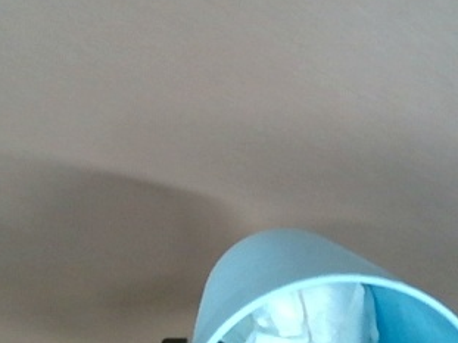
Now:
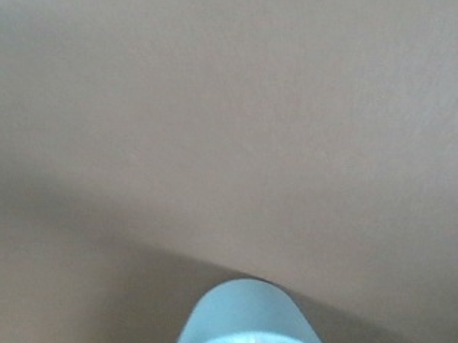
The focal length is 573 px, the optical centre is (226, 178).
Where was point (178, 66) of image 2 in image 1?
[279, 92]
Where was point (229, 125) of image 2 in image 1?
[335, 146]
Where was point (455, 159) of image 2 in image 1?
out of view
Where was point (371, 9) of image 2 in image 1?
out of view
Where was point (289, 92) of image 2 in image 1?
[392, 102]
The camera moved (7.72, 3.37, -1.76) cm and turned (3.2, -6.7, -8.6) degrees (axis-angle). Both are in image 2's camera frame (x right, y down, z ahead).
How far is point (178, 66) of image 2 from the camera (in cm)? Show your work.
Match in image 1: (279, 92)
Lens distortion: small
Without the rotation = (279, 92) rotated by (-3.2, 6.7, 8.6) degrees = (357, 137)
Parallax in x = 357 - 178 = 179 px
Pixels from centre = 357 - 226 = 131 px
Depth = (focal length · move right - pixels from centre · move ahead) / parallax = (573 · 7.72 - 131 · (-1.76)) / 179 = (4423.56 - (-230.56)) / 179 = 4654.12 / 179 = 26.0 cm
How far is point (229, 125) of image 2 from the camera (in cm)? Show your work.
Match in image 1: (335, 146)
Lens distortion: small
Without the rotation = (335, 146) rotated by (-3.2, 6.7, 8.6) degrees = (407, 200)
Parallax in x = 407 - 229 = 178 px
Pixels from centre = 407 - 226 = 181 px
Depth = (focal length · move right - pixels from centre · move ahead) / parallax = (573 · 7.72 - 181 · (-1.76)) / 178 = (4423.56 - (-318.56)) / 178 = 4742.12 / 178 = 26.6 cm
